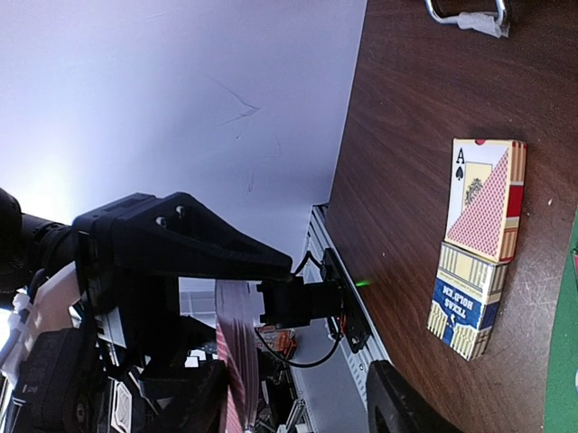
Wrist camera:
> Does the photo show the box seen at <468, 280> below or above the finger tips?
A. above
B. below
A
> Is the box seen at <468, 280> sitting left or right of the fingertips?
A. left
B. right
B
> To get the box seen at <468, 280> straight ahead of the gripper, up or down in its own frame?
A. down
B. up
A
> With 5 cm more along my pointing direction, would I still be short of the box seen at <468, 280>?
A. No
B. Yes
B
